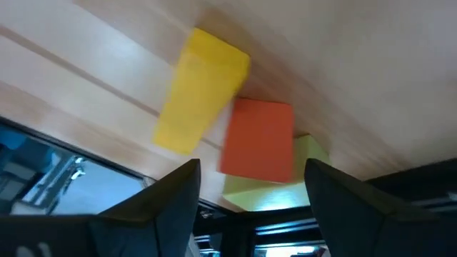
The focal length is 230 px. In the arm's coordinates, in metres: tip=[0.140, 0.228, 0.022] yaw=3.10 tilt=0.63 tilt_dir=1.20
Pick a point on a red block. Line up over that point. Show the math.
Red block: at (258, 140)
Spot straight below the gripper: (253, 169)
Gap right in the image ≈ 0.001 m
Gap up in the image ≈ 0.008 m
Image right, in the arm's axes = (cos(yaw), sin(yaw)) = (cos(3.10), sin(3.10)) = (-0.999, 0.042)
Image up, in the arm's axes = (-sin(yaw), cos(yaw)) = (-0.042, -0.999)
Move = gap right × image right + gap up × image up = 0.001 × (-0.999, 0.042) + 0.008 × (-0.042, -0.999) = (-0.001, -0.008) m
Goal = tip + move = (0.140, 0.228) + (-0.001, -0.008) = (0.139, 0.220) m
Distance to move = √((-0.001)² + (-0.008)²) = 0.008 m
Already lined up (within 0.02 m)? 0.008 < 0.02, so yes
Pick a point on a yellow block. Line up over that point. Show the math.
Yellow block: at (201, 90)
Spot straight below the gripper: (253, 169)
Gap right in the image ≈ -0.027 m
Gap up in the image ≈ 0.029 m
Image right, in the arm's axes = (cos(yaw), sin(yaw)) = (cos(3.10), sin(3.10)) = (-0.999, 0.042)
Image up, in the arm's axes = (-sin(yaw), cos(yaw)) = (-0.042, -0.999)
Move = gap right × image right + gap up × image up = -0.027 × (-0.999, 0.042) + 0.029 × (-0.042, -0.999) = (0.026, -0.030) m
Goal = tip + move = (0.140, 0.228) + (0.026, -0.030) = (0.166, 0.198) m
Distance to move = √(0.026² + (-0.030)²) = 0.040 m
Already lined up (within 0.02 m)? 0.040 ≥ 0.02, so no
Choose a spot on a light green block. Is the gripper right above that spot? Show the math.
Light green block: at (313, 153)
Spot straight below the gripper: (253, 169)
Gap right in the image ≈ 0.032 m
Gap up in the image ≈ -0.016 m, after correcting for the viewing angle (in raw pixels, the point is above the landing spot)
Image right, in the arm's axes = (cos(yaw), sin(yaw)) = (cos(3.10), sin(3.10)) = (-0.999, 0.042)
Image up, in the arm's axes = (-sin(yaw), cos(yaw)) = (-0.042, -0.999)
Move = gap right × image right + gap up × image up = 0.032 × (-0.999, 0.042) + (-0.016) × (-0.042, -0.999) = (-0.031, 0.017) m
Goal = tip + move = (0.140, 0.228) + (-0.031, 0.017) = (0.109, 0.245) m
Distance to move = √((-0.031)² + 0.017²) = 0.035 m
Lined up (within 0.02 m)? 0.035 ≥ 0.02, so no
